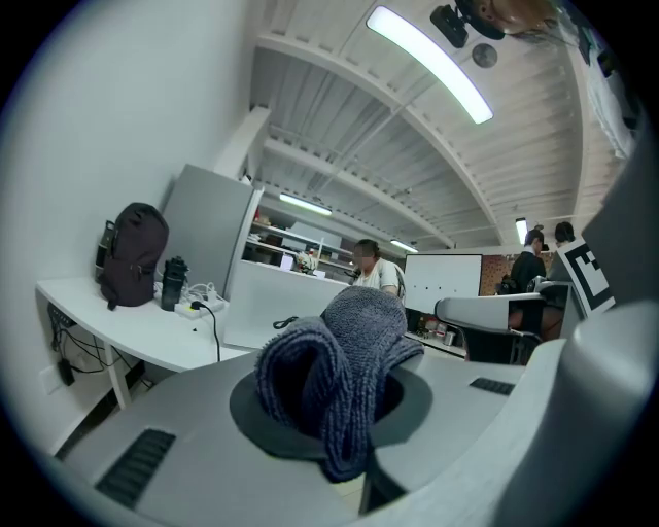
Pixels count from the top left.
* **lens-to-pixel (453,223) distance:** 3.14 meters
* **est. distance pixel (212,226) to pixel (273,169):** 2.67 meters
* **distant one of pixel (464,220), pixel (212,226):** Pixel (464,220)
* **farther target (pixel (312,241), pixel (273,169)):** Pixel (312,241)
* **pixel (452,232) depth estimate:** 3.52 meters
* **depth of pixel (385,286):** 1.18 meters
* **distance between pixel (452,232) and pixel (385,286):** 3.91 meters
